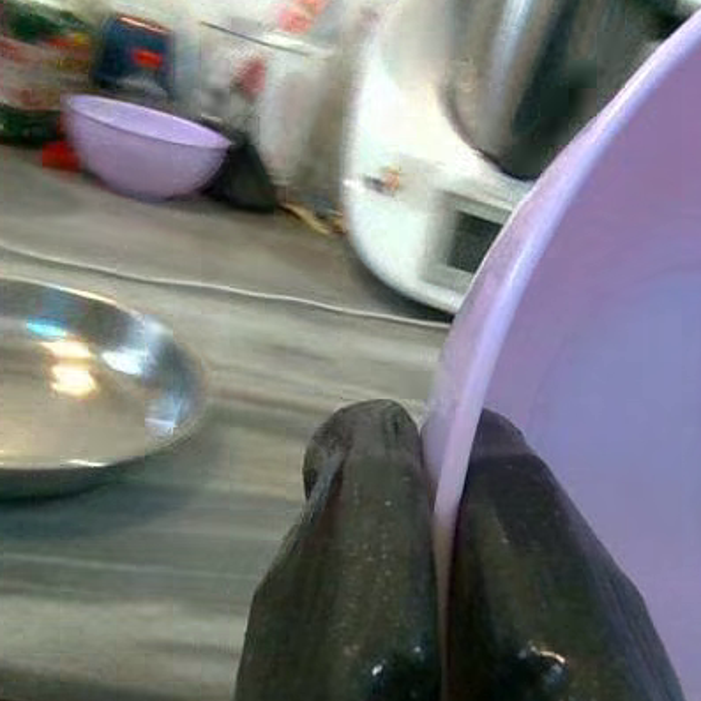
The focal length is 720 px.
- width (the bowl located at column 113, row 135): 13.1 cm
